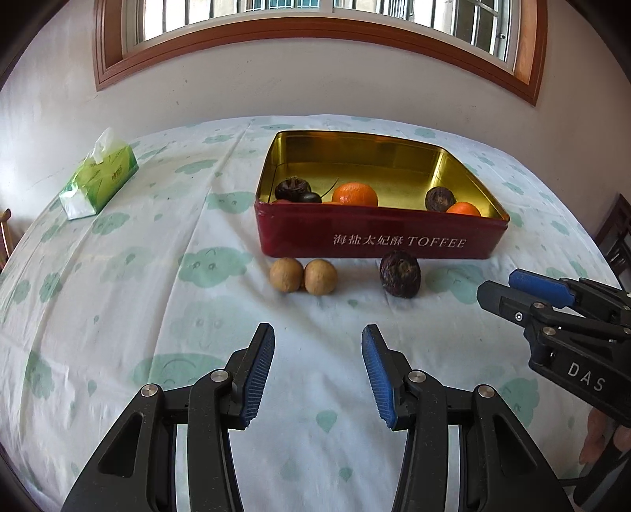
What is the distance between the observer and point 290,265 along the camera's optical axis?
165mm

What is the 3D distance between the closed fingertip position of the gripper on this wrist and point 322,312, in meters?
0.03

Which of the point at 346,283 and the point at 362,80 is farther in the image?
the point at 362,80

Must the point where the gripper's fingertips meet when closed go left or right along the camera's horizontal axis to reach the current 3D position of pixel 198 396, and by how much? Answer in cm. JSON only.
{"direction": "left", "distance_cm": 3.8}

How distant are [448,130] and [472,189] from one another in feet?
1.85

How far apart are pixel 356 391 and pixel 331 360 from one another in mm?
25

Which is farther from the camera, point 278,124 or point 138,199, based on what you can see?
point 278,124

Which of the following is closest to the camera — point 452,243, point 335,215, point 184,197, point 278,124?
point 335,215

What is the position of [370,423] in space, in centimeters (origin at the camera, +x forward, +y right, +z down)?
(11.5, 3.0, 8.9)

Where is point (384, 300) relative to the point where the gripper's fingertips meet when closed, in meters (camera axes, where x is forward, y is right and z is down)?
(0.043, 0.050, -0.010)

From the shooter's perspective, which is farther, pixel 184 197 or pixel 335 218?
pixel 184 197

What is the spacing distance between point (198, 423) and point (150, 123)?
868 millimetres

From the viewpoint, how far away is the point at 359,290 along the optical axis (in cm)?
17.9

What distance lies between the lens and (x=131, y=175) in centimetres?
30.2

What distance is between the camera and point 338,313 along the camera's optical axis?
165mm

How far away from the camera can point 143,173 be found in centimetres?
31.2

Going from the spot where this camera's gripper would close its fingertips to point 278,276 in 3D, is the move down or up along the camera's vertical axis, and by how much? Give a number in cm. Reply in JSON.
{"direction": "up", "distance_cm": 2.8}

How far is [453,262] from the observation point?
0.670 feet

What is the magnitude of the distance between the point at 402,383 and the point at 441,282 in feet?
0.46

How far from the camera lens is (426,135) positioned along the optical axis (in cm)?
46.8

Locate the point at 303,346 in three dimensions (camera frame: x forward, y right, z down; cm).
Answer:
(14.7, -0.9, 5.1)

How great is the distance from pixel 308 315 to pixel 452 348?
0.351ft

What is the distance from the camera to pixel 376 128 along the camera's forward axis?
0.45m

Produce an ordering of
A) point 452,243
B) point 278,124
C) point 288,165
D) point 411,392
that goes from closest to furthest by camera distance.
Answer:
point 411,392 < point 452,243 < point 288,165 < point 278,124

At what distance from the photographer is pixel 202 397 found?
6.2 cm

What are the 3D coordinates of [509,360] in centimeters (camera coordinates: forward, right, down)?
(13.7, 15.3, 7.5)

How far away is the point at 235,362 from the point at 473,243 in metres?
0.21
